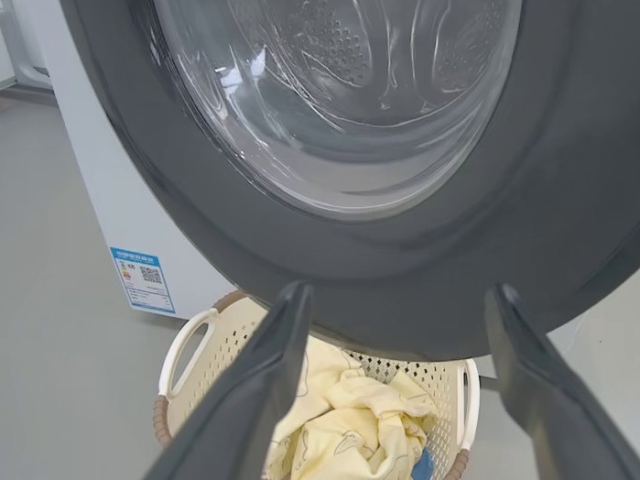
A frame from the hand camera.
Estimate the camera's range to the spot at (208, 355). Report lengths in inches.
Approx. 19.8 inches.
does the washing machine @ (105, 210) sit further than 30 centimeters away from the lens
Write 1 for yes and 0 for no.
1
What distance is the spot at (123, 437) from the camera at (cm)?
Approx. 55.4 centimeters.
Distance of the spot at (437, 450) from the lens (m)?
Approx. 0.470 meters.
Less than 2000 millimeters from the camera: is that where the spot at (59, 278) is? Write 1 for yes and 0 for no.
1
